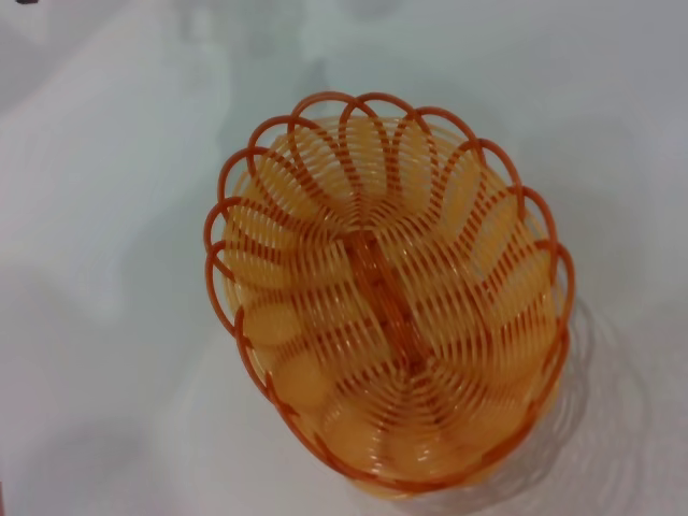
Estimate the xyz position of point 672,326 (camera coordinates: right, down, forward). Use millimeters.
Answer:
(139, 29, 285)

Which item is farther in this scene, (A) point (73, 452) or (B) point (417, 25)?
(B) point (417, 25)

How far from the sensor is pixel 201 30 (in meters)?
0.43

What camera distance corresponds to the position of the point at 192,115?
0.39 meters

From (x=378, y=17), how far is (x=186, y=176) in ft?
0.54

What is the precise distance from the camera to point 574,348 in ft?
0.94

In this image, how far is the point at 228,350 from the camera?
304 mm

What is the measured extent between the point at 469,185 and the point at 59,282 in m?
0.21

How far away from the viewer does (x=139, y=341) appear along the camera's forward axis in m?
0.31

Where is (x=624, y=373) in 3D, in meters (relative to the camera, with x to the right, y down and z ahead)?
(0.115, 0.048, 0.276)

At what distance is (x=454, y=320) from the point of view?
0.887 ft

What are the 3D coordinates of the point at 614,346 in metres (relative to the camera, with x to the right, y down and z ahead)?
(0.113, 0.037, 0.283)

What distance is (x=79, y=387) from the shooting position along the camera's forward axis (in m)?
0.30

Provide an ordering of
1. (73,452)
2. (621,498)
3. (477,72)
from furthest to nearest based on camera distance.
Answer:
1. (477,72)
2. (73,452)
3. (621,498)

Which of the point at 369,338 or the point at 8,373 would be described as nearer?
the point at 369,338

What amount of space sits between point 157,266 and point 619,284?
22.5 centimetres

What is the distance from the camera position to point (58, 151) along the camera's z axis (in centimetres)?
38.8

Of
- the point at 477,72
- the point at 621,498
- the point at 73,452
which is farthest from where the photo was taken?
the point at 477,72

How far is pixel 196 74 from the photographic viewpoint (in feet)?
1.34

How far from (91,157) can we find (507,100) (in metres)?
0.24

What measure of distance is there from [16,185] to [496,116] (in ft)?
0.90

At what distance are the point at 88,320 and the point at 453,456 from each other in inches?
7.59
